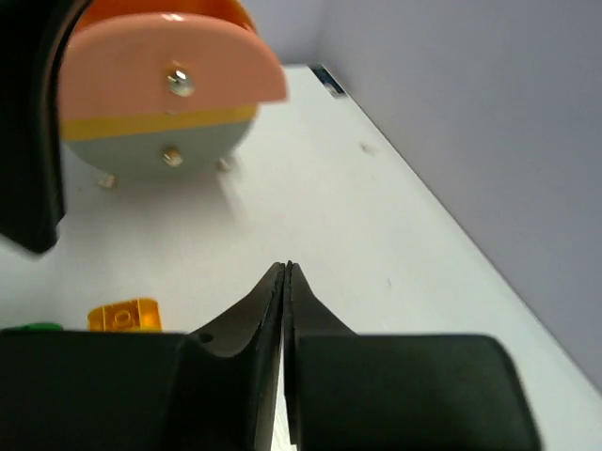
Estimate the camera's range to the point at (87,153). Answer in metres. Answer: 0.403
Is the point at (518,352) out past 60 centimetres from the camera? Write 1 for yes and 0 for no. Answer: 0
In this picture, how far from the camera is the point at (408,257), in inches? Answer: 19.6
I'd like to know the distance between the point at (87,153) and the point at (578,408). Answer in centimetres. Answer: 61.8
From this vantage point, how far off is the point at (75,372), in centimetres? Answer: 3.2
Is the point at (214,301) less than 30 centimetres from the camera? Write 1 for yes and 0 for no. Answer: 0
